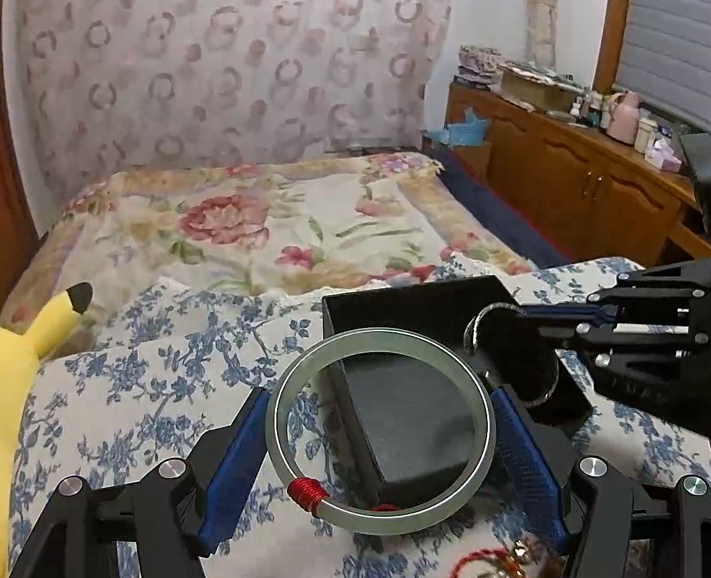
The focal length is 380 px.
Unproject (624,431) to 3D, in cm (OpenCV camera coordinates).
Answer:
(20.2, 10.8, 22.1)

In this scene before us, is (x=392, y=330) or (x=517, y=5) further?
(x=517, y=5)

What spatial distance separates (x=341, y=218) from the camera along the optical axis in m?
1.037

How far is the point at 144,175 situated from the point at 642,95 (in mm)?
2190

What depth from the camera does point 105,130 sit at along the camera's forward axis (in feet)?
4.938

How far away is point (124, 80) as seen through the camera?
140.0cm

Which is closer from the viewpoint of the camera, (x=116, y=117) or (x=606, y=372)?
(x=606, y=372)

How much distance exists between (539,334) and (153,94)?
1.980 metres

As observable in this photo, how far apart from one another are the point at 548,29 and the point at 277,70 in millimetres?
1485

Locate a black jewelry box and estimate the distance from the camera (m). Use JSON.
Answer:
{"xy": [403, 301], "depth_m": 0.255}

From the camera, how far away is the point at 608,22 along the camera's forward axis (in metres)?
1.240

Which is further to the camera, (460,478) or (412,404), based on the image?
(412,404)

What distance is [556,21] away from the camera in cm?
152.1

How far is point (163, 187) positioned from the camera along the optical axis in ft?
3.638

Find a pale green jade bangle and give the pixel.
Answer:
[285,468]

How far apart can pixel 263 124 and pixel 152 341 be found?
5.989ft

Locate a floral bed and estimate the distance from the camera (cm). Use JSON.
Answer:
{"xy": [273, 220], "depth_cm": 100.7}

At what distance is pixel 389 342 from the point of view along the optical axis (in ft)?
0.436

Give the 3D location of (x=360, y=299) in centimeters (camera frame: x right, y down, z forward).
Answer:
(0.3, 0.7, 24.5)

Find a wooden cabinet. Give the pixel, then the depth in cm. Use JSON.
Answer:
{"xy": [582, 171], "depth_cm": 131.5}

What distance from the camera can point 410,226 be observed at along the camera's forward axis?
1.011m
